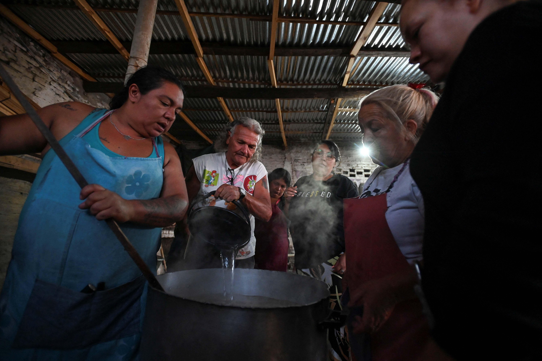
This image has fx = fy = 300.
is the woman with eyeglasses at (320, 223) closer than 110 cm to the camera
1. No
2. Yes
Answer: 1
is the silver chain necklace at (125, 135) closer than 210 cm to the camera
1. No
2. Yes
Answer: 2
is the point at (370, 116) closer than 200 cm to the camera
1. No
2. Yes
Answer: 2
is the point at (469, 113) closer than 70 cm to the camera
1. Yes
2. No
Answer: 1
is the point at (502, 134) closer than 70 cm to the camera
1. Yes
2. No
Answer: 1
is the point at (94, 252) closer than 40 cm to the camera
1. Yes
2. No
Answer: 2
